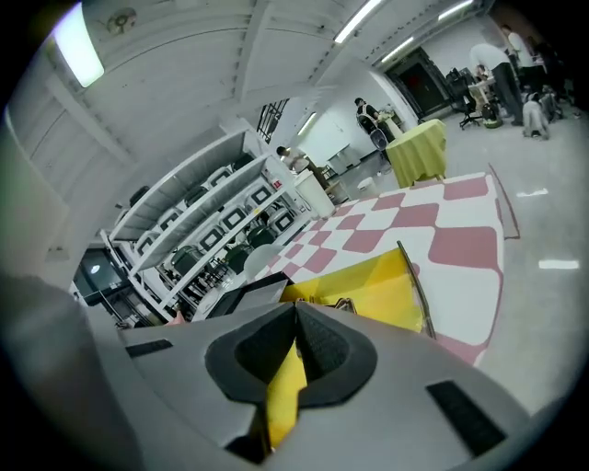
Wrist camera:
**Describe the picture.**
A tilted fisheye view from a gripper shows a yellow box-like object on a red and white checkered surface, with shelves and several people in a large room behind.

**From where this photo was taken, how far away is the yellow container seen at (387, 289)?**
approx. 0.15 m

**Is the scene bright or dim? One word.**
Bright

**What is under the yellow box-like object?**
A red and white checkered surface is under it.

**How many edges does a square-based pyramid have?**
Eight edges

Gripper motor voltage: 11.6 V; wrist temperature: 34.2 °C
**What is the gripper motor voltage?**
The gripper motor voltage is 11.6 V.

